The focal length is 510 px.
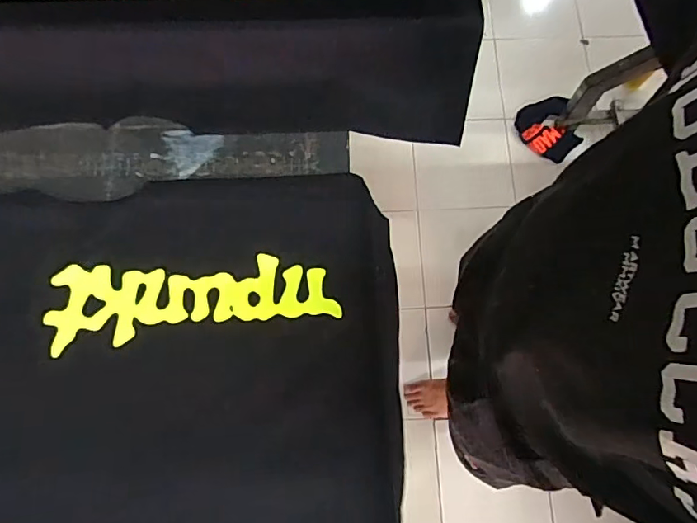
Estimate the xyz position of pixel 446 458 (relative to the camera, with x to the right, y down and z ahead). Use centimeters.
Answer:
(27.9, 55.8, 143.9)

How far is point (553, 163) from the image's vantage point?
1.65 m

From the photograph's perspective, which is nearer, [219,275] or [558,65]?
[219,275]

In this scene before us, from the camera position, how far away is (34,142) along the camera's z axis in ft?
2.24

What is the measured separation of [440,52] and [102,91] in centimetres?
46.1

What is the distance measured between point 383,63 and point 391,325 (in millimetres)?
359

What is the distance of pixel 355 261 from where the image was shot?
2.076 ft

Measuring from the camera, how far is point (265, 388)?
1.964 ft

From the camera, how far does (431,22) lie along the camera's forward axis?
2.108 ft

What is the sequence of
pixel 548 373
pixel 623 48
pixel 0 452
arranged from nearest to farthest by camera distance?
1. pixel 548 373
2. pixel 0 452
3. pixel 623 48

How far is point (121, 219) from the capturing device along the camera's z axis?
2.077ft

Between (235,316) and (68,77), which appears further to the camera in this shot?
(68,77)

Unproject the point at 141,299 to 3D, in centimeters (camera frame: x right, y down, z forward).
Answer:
(-24.4, 4.5, 61.0)

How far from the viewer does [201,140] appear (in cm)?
68.1

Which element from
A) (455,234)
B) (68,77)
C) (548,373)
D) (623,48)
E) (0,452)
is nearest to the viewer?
(548,373)

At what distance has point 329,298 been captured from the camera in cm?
61.2

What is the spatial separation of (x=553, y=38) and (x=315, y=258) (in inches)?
61.01

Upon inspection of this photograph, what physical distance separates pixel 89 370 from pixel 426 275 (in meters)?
1.07

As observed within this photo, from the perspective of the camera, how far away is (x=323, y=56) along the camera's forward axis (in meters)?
0.68

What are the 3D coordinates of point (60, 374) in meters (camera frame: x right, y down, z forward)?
(-0.325, 0.129, 0.587)

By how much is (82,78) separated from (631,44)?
172.5cm

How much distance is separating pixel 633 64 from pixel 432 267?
2.546 ft

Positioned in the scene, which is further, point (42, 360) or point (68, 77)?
point (68, 77)
